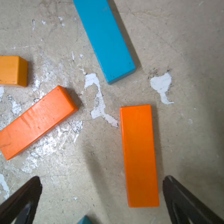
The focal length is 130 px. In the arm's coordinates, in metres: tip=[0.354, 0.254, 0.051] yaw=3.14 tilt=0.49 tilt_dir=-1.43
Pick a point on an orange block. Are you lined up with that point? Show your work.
Orange block: at (139, 154)
Where the gripper would land: (104, 162)
Error right in the image: about 0.033 m
Error up in the image: about 0.013 m
Image right, in the arm's axes = (cos(yaw), sin(yaw)) = (cos(3.14), sin(3.14)) = (-1.000, 0.002)
Image up, in the arm's axes = (-sin(yaw), cos(yaw)) = (-0.002, -1.000)
Move = error right * image right + error up * image up = 0.033 * (-1.000, 0.002) + 0.013 * (-0.002, -1.000) = (-0.033, -0.013) m
Goal = tip + move = (0.354, 0.254) + (-0.033, -0.013) = (0.321, 0.241) m
Distance to move = sqrt((-0.033)^2 + (-0.013)^2) = 0.035 m
Lined up (within 0.02 m)? 0.035 >= 0.02, so no
